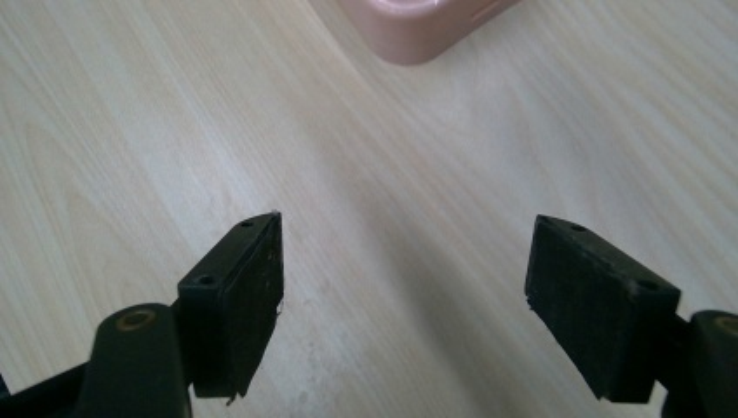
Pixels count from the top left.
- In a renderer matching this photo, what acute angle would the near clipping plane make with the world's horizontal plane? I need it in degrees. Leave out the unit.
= 8
